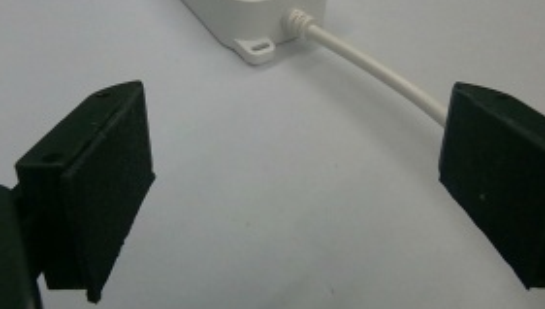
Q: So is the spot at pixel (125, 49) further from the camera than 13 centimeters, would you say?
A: Yes
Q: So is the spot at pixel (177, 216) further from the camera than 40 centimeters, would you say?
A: No
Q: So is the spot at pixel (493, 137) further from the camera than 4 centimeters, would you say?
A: Yes
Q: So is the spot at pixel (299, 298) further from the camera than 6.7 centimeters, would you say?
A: Yes
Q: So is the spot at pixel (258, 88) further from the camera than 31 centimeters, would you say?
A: No
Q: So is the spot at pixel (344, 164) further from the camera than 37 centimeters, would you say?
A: No
